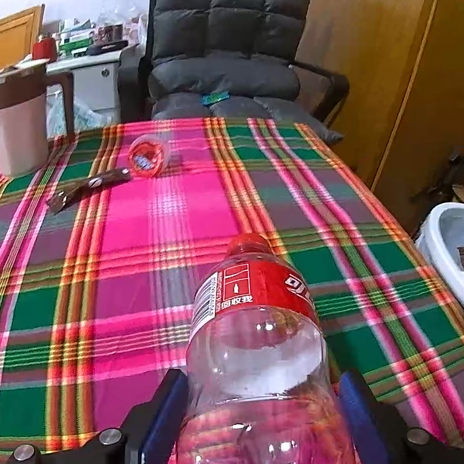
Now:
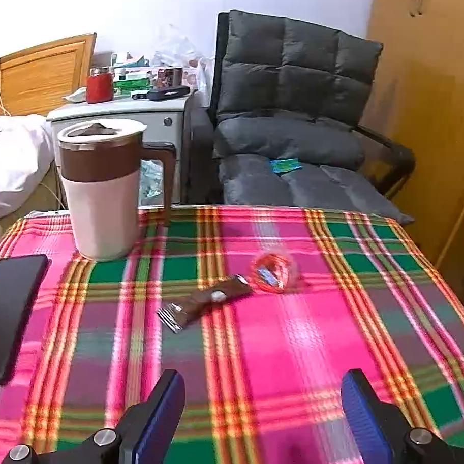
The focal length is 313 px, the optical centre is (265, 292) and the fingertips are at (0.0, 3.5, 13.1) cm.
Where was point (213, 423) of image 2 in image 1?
[63, 274]
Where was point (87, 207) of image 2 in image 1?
[1, 131]
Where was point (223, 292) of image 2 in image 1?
[100, 178]
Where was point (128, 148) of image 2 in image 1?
[33, 76]
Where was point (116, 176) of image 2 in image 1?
[22, 100]
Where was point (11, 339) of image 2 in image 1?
out of view
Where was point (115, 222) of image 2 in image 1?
[25, 141]
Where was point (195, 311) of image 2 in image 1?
[75, 196]
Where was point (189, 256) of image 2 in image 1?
[86, 162]
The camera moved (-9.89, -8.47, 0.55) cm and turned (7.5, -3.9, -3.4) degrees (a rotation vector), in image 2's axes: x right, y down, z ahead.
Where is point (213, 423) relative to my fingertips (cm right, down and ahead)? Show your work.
In image 1: (63, 274)
Lens distortion: too large to triangulate
Depth by eye ~ 19.8 cm
Right of the camera ~ -3.5 cm
Down from the camera ~ 8.9 cm
From the fingertips = (right, down, depth) - fingertips = (-3.5, 8.9, 19.8) - (0.0, 3.5, 13.1) = (-3.5, 5.4, 6.7) cm
Would closing now pinch that exact spot? no
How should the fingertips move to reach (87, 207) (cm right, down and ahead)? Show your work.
In image 1: (1, 131)
Lens distortion: too large to triangulate
Depth by eye ~ 25.1 cm
Right of the camera ~ -16.7 cm
Down from the camera ~ -8.0 cm
From the fingertips = (right, down, depth) - fingertips = (-16.7, -8.0, 25.1) - (0.0, 3.5, 13.1) = (-16.7, -11.5, 12.0) cm
Would closing now pinch that exact spot? no
